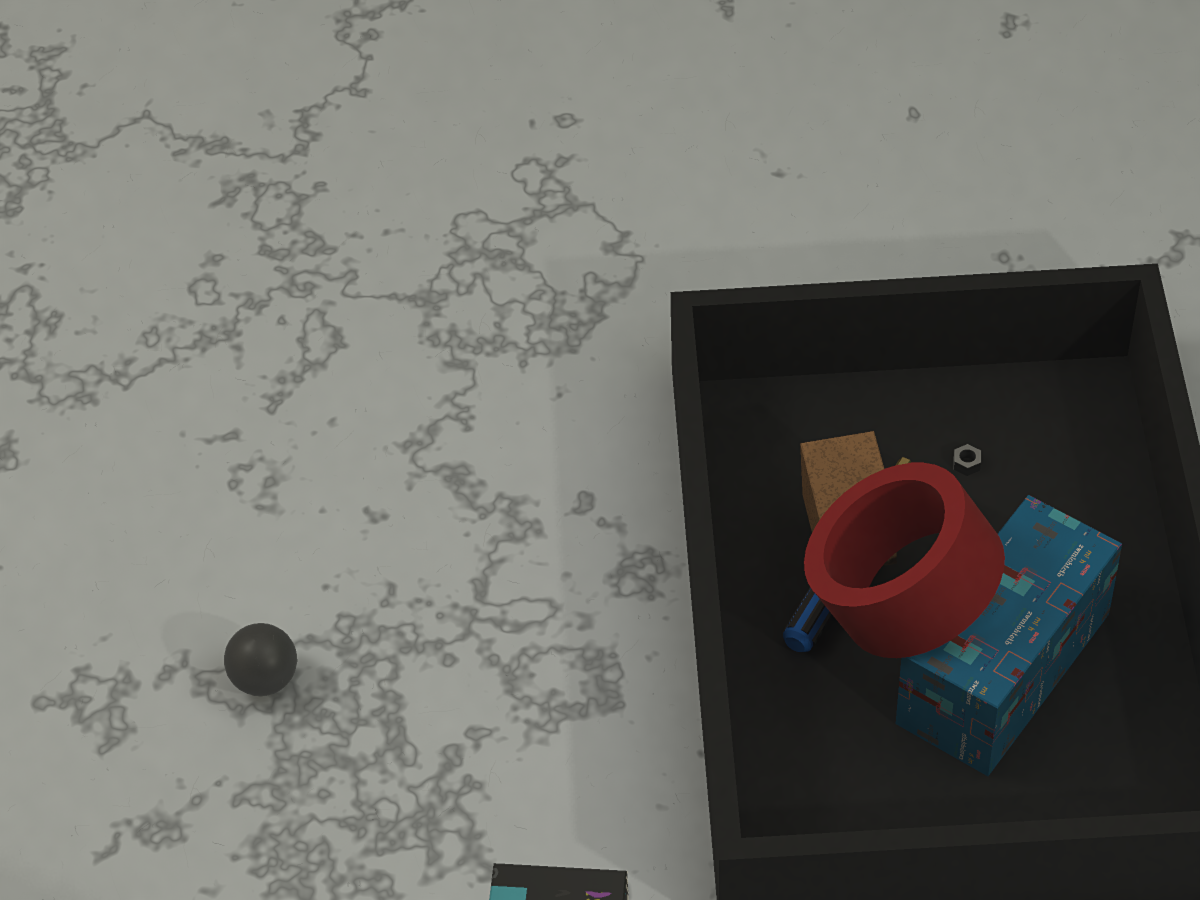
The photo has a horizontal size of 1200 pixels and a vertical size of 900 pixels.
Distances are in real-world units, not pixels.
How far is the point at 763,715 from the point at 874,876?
0.150 m

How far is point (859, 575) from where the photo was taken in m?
1.615

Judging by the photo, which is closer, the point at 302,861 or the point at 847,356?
the point at 302,861

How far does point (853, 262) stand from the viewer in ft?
6.072

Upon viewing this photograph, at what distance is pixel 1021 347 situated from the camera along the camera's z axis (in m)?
1.778

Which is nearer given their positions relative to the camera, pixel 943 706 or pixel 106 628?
pixel 943 706

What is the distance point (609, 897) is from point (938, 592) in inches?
15.06

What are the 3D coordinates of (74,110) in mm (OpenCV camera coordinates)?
(-364, -235, 1962)

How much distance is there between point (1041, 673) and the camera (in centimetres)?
159.4

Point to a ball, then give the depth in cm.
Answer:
(260,659), 162.5 cm

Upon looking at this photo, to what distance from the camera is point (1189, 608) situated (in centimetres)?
164.8

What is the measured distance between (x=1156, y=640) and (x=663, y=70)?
1.846 ft

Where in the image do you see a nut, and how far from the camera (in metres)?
(970, 454), 1.740 metres

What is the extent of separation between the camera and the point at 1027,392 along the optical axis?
1.774m

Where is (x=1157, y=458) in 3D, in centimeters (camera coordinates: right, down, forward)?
(33.7, 0.5, 171.5)

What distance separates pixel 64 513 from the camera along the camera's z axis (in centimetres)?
174.4

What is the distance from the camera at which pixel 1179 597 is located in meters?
1.674

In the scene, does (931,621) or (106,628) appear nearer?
(931,621)

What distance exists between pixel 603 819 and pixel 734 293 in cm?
34.5
